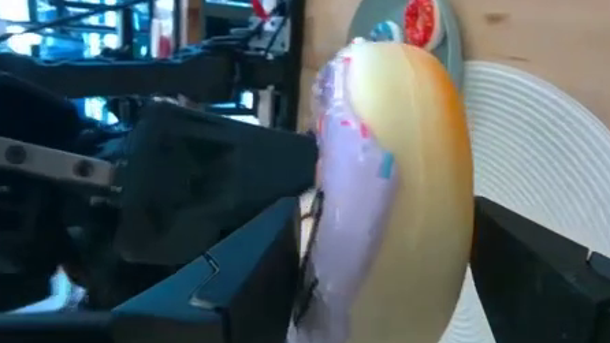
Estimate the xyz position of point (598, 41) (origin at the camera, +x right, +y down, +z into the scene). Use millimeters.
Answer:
(176, -78, 245)

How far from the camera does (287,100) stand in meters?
0.67

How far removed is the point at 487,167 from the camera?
0.33m

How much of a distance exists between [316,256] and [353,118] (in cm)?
2.9

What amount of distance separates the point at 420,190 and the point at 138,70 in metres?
0.53

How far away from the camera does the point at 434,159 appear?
85 millimetres

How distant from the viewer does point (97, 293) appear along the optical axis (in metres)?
0.16

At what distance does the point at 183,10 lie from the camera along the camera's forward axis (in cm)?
150.4

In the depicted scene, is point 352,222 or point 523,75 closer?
point 352,222

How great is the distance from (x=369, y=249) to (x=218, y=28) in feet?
5.30

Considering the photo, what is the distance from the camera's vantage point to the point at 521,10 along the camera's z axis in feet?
0.96

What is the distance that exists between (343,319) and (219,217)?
7.3 cm

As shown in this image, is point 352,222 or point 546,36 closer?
point 352,222

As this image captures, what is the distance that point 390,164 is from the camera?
0.08 metres

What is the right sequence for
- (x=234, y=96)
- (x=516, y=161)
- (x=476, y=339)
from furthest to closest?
(x=234, y=96)
(x=476, y=339)
(x=516, y=161)

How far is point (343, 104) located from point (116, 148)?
0.11 meters

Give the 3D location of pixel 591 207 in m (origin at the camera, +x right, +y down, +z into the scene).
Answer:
(0.176, 0.022, 0.256)

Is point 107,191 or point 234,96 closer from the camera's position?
point 107,191

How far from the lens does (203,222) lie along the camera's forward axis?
0.15 meters

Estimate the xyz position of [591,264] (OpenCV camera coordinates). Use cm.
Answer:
(4.6, 1.5, 6.8)

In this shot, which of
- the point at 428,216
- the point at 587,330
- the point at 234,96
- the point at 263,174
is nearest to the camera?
the point at 587,330

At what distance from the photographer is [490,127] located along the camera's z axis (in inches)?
12.84
